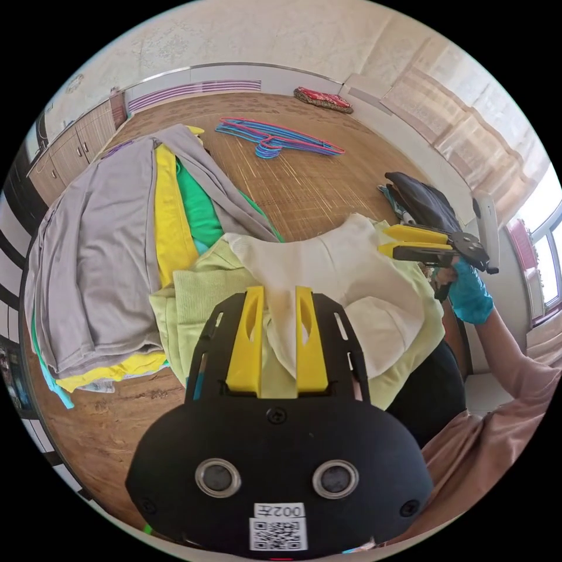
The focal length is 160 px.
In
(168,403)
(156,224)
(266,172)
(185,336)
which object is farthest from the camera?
(168,403)

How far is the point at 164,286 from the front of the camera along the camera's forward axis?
0.201 m

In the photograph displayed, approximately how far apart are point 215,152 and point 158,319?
0.500 m

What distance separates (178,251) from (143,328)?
0.123 meters

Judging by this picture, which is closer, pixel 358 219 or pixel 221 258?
pixel 221 258

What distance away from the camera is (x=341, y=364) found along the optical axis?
0.068 metres

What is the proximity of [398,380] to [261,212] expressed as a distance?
0.364m

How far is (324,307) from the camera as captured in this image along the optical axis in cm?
9.9

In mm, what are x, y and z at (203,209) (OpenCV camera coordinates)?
(-146, -138, 262)

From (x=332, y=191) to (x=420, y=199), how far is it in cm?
29.0

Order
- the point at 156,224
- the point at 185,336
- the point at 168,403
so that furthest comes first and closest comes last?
the point at 168,403, the point at 156,224, the point at 185,336

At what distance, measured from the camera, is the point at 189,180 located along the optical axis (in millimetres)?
270

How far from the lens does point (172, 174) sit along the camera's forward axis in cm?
23.9

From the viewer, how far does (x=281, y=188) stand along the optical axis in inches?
14.27

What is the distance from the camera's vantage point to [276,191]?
355mm

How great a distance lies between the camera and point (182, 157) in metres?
0.246

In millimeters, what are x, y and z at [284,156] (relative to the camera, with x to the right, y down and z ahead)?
(2, -413, 433)

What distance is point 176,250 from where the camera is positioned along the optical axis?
0.218 metres

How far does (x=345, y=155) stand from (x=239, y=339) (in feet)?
2.639

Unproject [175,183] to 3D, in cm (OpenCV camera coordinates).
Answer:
(-20.8, -19.7, 24.2)

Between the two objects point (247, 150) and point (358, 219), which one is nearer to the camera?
point (358, 219)

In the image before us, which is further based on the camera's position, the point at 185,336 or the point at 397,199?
the point at 397,199

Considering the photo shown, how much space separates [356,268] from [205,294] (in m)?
0.224
